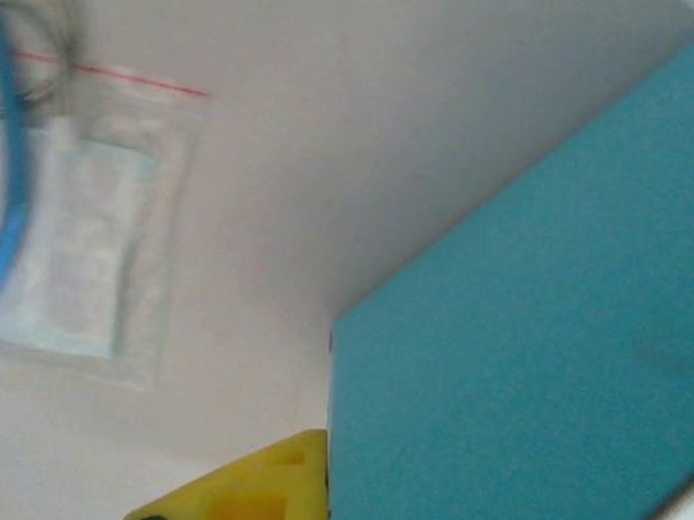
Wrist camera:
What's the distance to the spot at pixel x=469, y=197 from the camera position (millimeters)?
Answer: 217
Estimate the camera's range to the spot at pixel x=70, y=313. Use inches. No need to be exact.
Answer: 8
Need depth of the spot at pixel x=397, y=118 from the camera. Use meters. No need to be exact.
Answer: 0.21
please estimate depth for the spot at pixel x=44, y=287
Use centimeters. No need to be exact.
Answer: 21
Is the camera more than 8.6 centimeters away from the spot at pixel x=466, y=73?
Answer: Yes
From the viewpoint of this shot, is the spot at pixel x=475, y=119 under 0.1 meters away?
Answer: No
